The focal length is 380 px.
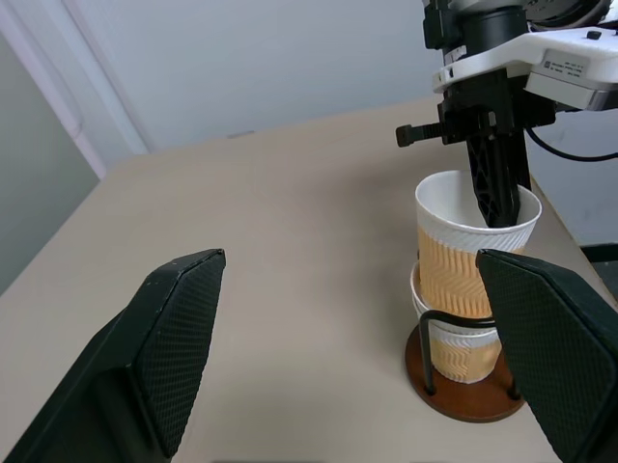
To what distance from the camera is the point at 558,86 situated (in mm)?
171

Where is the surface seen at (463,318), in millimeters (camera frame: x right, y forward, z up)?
(93, 231, -52)

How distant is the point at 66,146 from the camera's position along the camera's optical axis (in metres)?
0.882

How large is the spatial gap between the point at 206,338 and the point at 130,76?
2.934 ft

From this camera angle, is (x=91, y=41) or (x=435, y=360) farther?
(x=91, y=41)

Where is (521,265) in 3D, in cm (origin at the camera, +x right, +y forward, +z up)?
(4.7, 8.3, -0.7)

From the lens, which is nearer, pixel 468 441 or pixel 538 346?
pixel 538 346

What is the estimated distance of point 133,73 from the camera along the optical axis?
815 millimetres

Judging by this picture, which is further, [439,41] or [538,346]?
[439,41]

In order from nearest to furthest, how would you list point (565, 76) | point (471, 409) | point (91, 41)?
point (565, 76), point (471, 409), point (91, 41)

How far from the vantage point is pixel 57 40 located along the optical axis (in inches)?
30.73

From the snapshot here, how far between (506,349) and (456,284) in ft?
0.485

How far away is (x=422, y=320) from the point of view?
0.248m

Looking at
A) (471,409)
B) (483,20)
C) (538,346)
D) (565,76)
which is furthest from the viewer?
(471,409)

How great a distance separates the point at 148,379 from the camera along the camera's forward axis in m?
0.062

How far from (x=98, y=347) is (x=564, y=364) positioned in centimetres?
8.0

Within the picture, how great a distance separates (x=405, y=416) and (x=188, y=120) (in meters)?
0.784

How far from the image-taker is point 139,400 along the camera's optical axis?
6.1 cm

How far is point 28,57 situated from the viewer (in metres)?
0.782

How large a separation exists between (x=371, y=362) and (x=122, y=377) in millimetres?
301

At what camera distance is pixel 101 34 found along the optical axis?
77.1 cm

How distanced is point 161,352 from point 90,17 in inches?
36.32

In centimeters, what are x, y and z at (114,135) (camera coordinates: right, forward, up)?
(-46.3, 89.8, 23.2)
